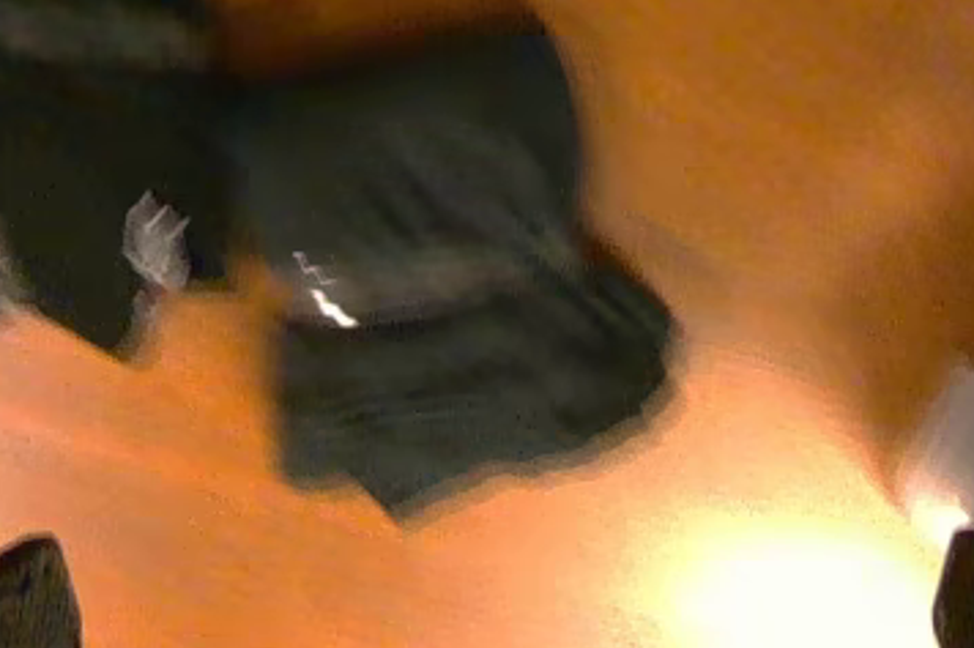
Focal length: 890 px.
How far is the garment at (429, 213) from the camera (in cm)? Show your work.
Physical size ≈ 14.2 cm
Opposite edges: (389, 57), (496, 467)
Size in the image = √((496 - 389)² + (467 - 57)²) = 424 px
Distance from the camera = focal length × physical size / size in the image = 890 × 14.2 / 424 = 29.8 cm
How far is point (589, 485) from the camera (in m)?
0.35
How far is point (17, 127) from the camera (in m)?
0.24
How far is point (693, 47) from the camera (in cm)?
31.6
